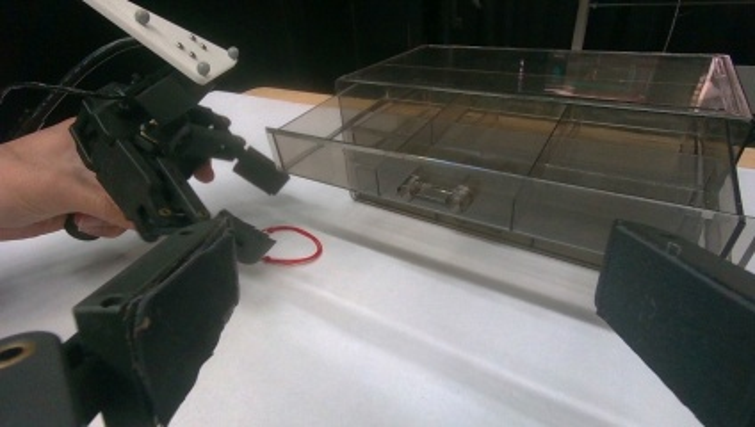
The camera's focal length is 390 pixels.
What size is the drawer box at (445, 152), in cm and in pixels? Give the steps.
True span ≈ 23.2 cm
Endpoints: (272, 147), (737, 163)
Span in pixels = √((737 - 272)² + (163 - 147)²) = 465 px
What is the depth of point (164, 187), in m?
0.219
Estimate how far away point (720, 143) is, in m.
0.176
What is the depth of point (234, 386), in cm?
19.9
